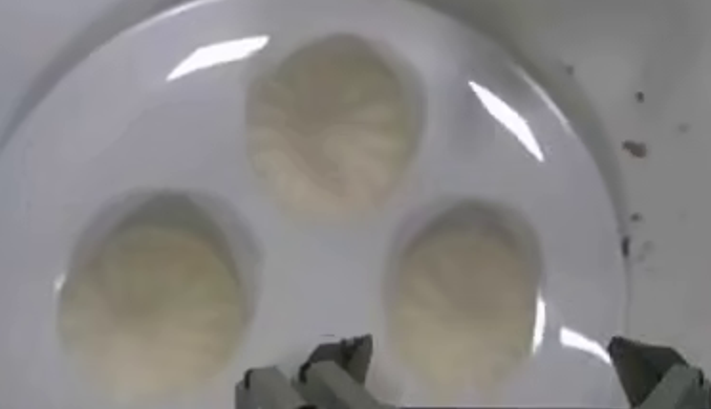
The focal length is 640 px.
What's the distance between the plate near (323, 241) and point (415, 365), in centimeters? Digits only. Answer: 8
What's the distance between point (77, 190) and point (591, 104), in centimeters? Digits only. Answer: 26
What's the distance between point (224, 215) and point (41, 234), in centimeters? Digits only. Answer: 8
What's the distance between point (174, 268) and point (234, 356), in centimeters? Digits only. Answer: 5
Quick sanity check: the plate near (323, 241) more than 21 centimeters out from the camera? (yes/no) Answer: Yes.
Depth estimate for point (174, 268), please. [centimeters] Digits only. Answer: 33
